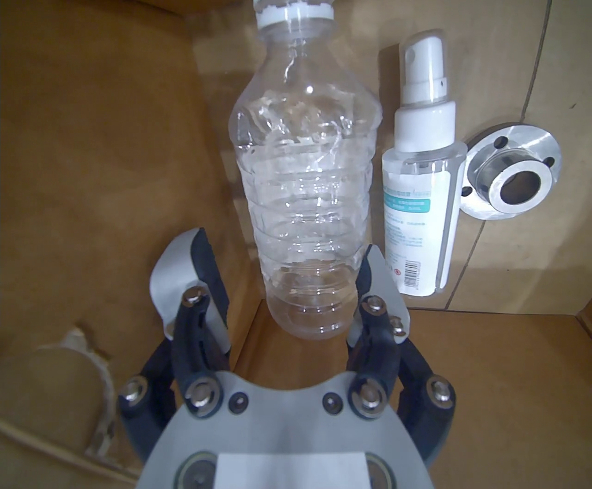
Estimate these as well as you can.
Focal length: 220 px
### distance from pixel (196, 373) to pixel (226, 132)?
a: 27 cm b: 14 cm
b

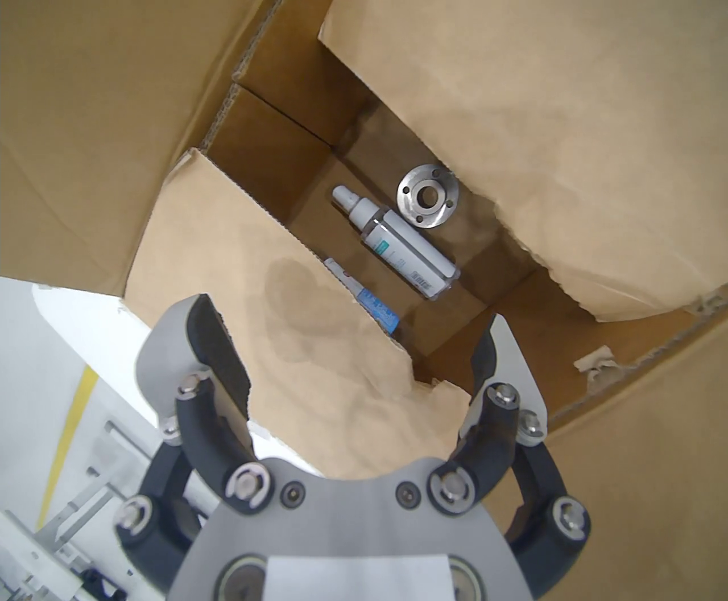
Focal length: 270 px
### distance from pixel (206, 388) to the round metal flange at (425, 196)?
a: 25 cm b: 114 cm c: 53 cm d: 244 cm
a

